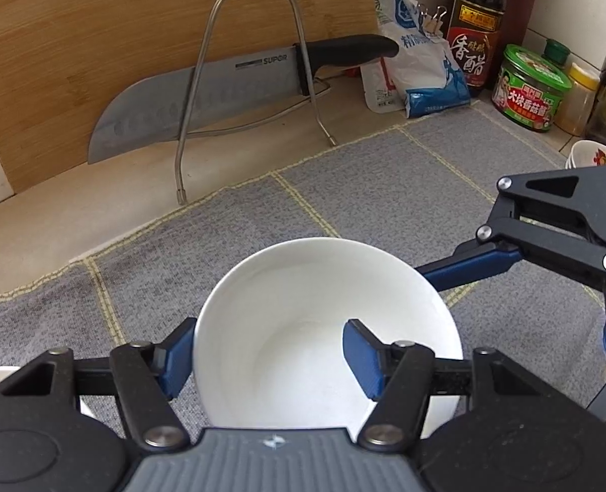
**Question:** What's the z-distance of the bowl seen at (309, 302) from the camera? (Unit: centimeters) Just the number.
**Answer:** 18.1

**Question:** how far away is the spot at pixel (48, 214) from the camera in this shot
(Unit: centimeters) Just the number.
**Answer:** 24.3

**Question:** Depth of the spot at pixel (333, 370) from the viewer? (Unit: centimeters) Just the number.
**Answer:** 17.0

**Question:** I'd like to know the distance between the spot at pixel (48, 214) and the bowl seen at (309, 302). (Unit: centimeters) Just the number.
**Answer:** 21.6

**Question:** camera distance: the spot at pixel (567, 196) less than the spot at pixel (417, 351)? (yes/no)
**Answer:** no

**Question:** camera to the spot at pixel (21, 51) distance pls
(Unit: centimeters) Just the number.
**Answer:** 14.9

**Question:** Depth of the spot at pixel (244, 393) from the viewer? (Unit: centimeters) Just the number.
**Answer:** 14.5

**Question:** What's the depth to the spot at pixel (376, 373)? (Unit: centimeters) Just the number.
**Answer:** 10.8

